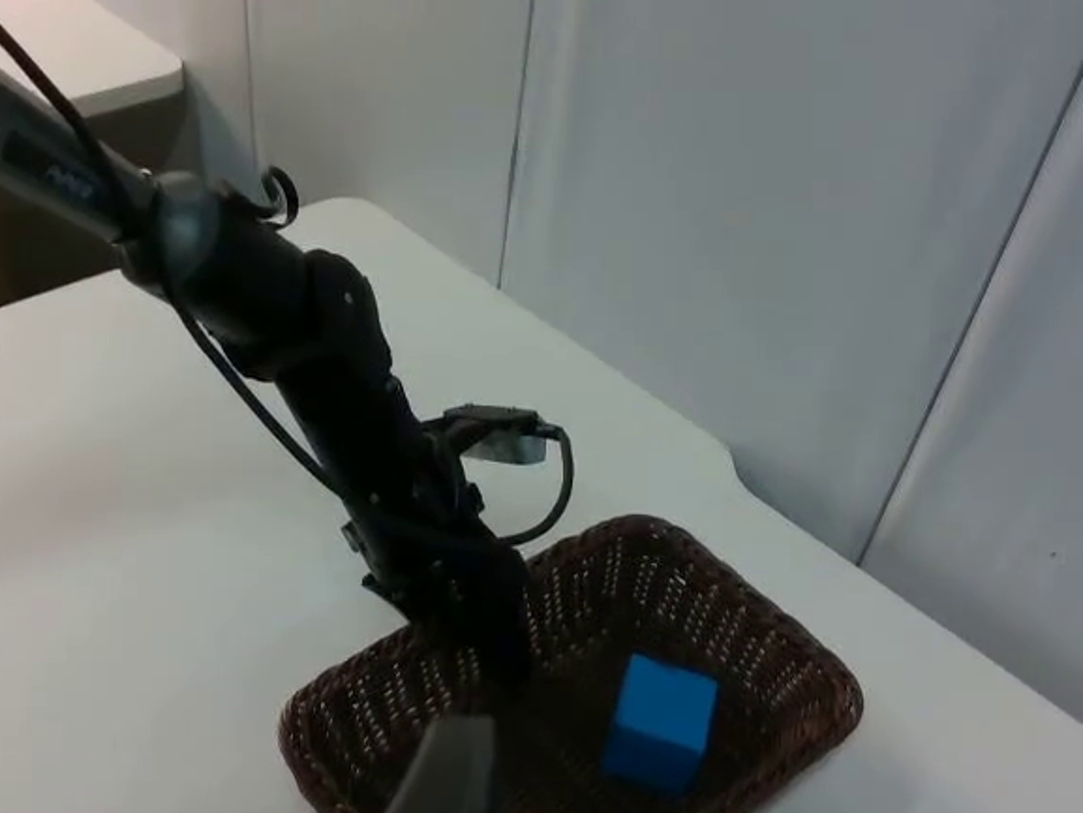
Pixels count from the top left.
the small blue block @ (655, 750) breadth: 2.0 inches.
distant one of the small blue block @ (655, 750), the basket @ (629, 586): The basket.
